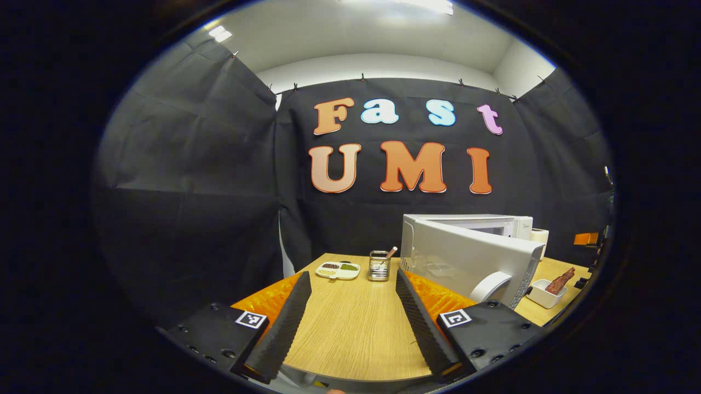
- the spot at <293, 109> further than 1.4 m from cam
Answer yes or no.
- No.
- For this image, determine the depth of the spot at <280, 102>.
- 1.141 m.
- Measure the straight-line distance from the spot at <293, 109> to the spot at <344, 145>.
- 0.575 m.
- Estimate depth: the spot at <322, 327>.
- 0.251 m.
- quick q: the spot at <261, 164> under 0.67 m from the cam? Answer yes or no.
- No.
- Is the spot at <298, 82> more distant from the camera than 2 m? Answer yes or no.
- No.
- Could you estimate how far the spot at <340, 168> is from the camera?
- 0.963 m.
